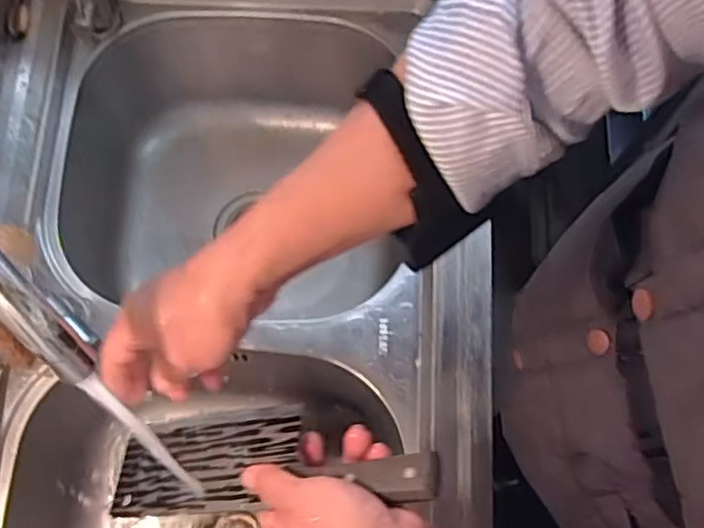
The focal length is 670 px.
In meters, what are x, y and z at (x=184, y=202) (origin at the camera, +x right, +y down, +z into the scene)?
(-0.209, -0.071, 0.842)

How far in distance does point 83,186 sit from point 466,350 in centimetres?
49.7

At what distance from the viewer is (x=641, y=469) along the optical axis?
0.35m

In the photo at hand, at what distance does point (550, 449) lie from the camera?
39.6 cm

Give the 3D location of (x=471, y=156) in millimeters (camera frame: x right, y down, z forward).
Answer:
(63, -54, 375)

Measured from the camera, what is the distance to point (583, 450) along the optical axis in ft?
1.24

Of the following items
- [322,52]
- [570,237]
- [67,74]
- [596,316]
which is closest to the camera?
[596,316]

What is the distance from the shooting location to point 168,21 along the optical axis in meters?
0.75

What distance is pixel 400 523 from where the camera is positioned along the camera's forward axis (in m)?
0.38

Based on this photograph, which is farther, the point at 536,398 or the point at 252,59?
the point at 252,59

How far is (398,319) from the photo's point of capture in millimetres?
620

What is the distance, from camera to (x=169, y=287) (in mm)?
398

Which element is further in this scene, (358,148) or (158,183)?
(158,183)

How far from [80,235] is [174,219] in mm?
113

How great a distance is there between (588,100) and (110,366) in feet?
1.09

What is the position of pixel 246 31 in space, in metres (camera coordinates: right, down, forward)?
(-0.116, -0.244, 0.772)

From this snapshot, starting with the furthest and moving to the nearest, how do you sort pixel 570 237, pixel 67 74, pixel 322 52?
pixel 322 52
pixel 67 74
pixel 570 237

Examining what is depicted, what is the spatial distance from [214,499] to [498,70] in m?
0.33

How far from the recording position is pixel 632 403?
0.35 meters

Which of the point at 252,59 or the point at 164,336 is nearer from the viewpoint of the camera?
the point at 164,336

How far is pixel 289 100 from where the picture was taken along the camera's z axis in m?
0.87

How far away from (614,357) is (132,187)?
0.63 metres

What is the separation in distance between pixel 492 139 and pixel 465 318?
0.27 metres
